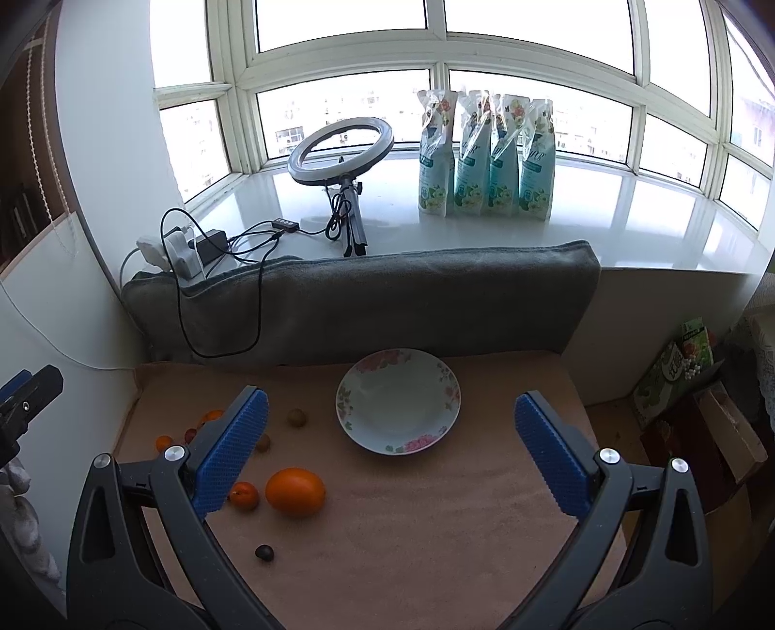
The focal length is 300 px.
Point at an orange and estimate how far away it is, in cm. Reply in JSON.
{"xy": [294, 491], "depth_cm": 28.6}
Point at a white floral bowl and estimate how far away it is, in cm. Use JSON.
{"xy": [399, 399], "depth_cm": 43.1}
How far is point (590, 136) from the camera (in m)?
0.871
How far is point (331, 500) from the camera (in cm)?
32.0
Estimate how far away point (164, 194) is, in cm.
52.2
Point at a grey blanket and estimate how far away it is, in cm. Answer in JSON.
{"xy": [453, 303], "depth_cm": 39.5}
